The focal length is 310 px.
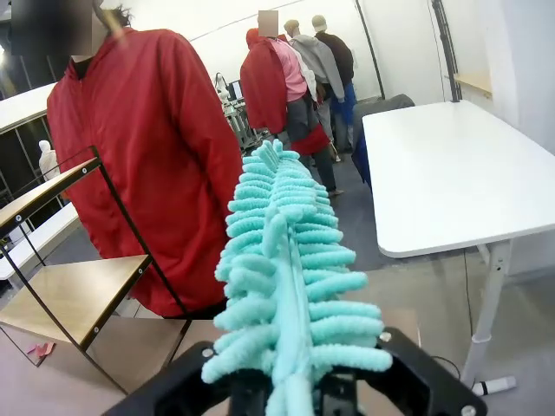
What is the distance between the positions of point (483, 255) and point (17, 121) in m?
7.476

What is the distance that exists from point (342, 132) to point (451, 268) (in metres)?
2.022

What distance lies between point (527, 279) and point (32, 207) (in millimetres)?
1872

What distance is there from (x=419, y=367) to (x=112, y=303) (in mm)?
430

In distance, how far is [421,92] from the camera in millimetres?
3119

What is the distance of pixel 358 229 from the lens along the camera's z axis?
202.4cm

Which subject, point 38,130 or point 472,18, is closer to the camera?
point 472,18

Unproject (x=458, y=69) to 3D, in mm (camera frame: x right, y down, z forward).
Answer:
(1937, -1576, 2721)

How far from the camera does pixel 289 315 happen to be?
0.096 metres

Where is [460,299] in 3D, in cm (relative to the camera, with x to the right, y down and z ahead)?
(90.1, 41.6, 133.4)

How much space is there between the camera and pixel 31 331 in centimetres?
37.2

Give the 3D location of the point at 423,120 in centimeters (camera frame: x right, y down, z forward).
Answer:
(61.0, -40.0, 117.9)

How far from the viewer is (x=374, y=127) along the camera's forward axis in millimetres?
1278

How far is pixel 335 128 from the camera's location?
3.160 metres

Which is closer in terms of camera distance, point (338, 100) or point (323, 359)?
point (323, 359)

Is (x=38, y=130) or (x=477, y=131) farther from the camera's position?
(x=38, y=130)

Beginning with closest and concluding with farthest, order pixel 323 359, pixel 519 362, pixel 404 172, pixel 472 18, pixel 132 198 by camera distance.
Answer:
pixel 323 359 → pixel 132 198 → pixel 404 172 → pixel 519 362 → pixel 472 18

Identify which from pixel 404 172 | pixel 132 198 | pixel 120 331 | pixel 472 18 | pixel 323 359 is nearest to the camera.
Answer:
pixel 323 359

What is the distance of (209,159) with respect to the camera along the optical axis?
2.269ft

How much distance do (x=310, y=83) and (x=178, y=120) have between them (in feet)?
5.780

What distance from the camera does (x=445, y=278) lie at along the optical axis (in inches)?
58.56

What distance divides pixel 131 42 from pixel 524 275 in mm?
1892

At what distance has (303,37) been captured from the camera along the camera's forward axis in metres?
2.621
